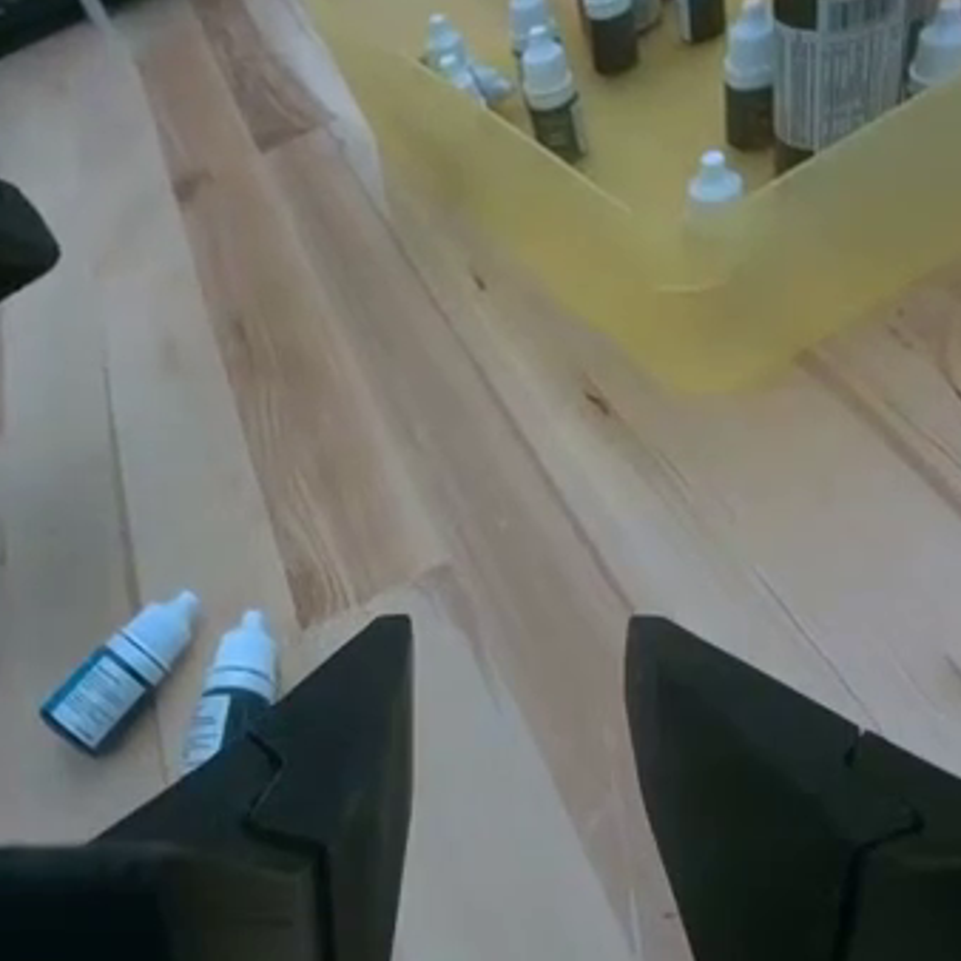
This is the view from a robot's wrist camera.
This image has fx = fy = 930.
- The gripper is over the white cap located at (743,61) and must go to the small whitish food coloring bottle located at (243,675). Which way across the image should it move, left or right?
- left
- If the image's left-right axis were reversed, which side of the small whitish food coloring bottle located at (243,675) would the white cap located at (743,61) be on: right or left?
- left
